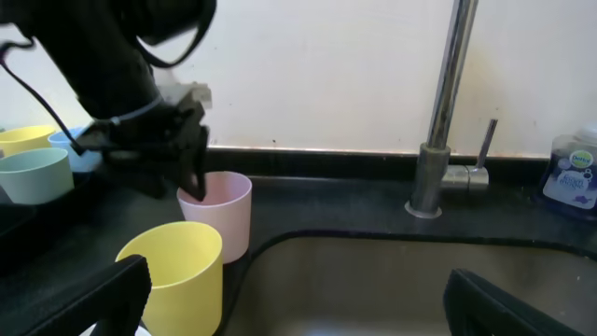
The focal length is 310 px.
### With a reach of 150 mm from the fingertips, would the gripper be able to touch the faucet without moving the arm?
No.

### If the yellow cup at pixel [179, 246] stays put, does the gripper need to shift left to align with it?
Yes.

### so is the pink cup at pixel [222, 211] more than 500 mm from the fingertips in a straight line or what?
No.

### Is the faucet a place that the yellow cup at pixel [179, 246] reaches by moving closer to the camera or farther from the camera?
farther

